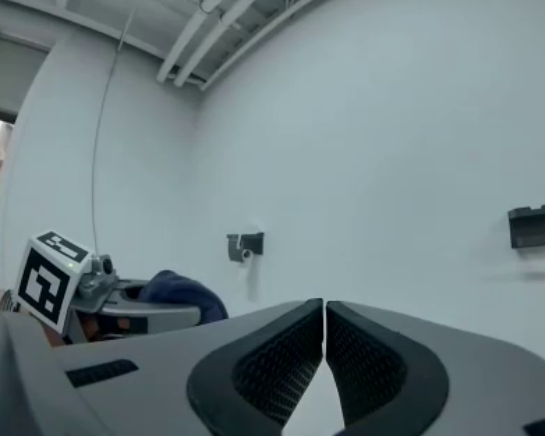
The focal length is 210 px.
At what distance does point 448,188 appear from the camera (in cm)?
44.3

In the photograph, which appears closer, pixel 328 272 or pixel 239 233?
pixel 328 272

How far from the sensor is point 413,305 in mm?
497

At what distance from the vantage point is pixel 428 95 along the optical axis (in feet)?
1.58

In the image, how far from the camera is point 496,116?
325 millimetres

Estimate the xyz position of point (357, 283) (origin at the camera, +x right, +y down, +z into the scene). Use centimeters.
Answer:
(27.0, 22.2, 64.0)

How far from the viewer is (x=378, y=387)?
2.32 inches

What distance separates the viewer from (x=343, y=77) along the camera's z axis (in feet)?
2.44

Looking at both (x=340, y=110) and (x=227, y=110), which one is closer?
(x=340, y=110)

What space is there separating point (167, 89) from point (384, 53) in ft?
6.24

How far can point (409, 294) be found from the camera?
50.9cm

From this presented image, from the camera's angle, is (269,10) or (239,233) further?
(269,10)

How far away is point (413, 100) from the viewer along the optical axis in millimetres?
522

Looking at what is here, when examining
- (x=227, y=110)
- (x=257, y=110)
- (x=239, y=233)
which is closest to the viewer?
(x=239, y=233)

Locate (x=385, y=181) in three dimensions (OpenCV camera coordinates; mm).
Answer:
(353, -113, 590)

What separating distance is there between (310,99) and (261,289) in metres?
0.92

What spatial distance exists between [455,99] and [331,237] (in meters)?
0.63

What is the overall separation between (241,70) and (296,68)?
2.274 feet

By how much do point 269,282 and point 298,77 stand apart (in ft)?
3.38

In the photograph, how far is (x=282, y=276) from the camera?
0.91m

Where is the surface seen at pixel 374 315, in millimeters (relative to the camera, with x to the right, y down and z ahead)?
(42, 44, 81)

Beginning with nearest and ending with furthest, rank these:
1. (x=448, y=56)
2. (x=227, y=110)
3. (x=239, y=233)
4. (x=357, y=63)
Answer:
(x=448, y=56) → (x=357, y=63) → (x=239, y=233) → (x=227, y=110)

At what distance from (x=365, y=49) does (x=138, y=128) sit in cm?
176.4
